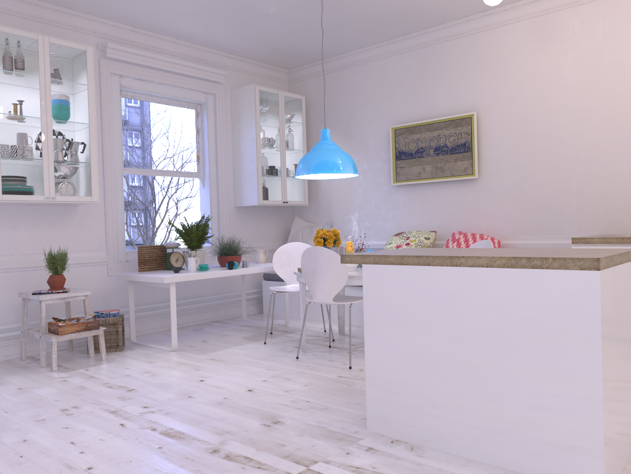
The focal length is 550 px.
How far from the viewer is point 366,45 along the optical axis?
596cm

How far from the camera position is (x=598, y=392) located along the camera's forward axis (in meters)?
1.93

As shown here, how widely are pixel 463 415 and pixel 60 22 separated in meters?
4.56

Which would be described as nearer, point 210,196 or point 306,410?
point 306,410

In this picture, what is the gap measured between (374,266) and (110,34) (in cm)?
391

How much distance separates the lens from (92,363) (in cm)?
413

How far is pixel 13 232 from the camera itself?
175 inches

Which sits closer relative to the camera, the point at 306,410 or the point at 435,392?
the point at 435,392

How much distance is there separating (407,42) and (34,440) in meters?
4.88

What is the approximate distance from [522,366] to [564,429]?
26cm

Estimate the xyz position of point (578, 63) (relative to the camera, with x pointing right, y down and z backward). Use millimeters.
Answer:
(2233, -1470, -4632)

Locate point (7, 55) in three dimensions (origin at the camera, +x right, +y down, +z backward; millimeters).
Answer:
(-2289, -1345, -4065)

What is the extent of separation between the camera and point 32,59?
4196 mm

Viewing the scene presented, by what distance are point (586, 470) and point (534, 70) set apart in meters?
3.85

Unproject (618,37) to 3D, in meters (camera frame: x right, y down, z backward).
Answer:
(2.46, -1.61, -4.42)

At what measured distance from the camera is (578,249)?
97.3 inches

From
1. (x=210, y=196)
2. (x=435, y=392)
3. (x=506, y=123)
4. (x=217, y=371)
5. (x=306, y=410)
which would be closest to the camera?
(x=435, y=392)

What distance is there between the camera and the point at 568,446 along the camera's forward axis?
2.01m

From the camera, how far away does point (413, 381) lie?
8.00 feet

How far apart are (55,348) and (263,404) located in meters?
1.82

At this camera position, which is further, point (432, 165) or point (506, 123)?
point (432, 165)

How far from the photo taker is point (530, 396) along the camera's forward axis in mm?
2092

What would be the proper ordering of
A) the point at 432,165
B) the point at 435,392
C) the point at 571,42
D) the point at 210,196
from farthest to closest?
the point at 210,196, the point at 432,165, the point at 571,42, the point at 435,392
